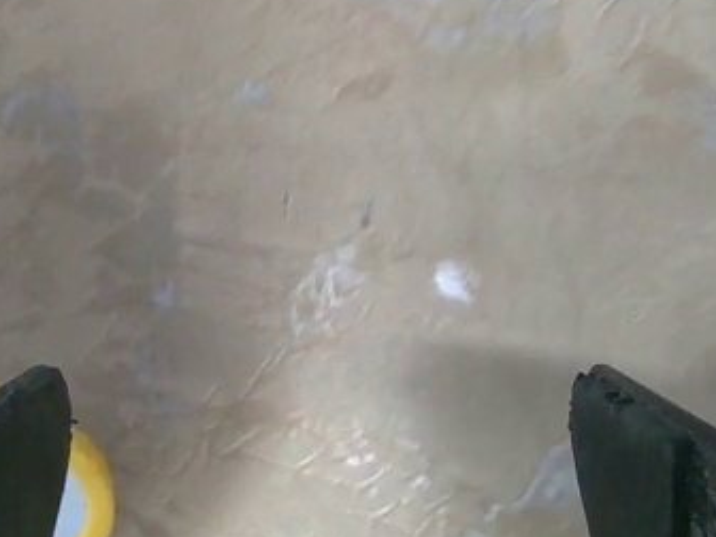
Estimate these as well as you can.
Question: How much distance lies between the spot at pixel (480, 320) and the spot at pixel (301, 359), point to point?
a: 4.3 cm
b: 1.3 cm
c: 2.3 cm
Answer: a

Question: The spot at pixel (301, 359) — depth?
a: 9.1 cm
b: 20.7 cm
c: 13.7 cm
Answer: b

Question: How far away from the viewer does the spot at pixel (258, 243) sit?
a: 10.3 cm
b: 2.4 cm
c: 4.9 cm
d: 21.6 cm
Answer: d

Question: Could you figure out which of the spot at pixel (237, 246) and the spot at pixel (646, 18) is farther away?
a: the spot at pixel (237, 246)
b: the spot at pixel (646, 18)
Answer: a

